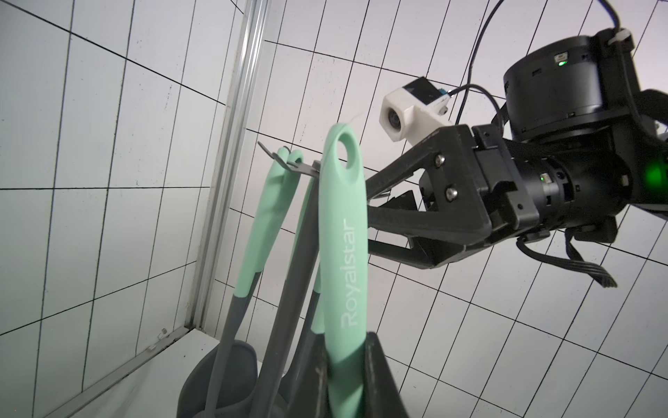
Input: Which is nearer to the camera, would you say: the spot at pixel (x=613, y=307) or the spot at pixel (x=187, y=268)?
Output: the spot at pixel (x=613, y=307)
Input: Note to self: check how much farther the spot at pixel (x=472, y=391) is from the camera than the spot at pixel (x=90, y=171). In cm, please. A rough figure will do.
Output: 15 cm
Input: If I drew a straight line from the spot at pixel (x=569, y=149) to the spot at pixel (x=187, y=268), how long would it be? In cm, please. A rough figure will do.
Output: 64 cm
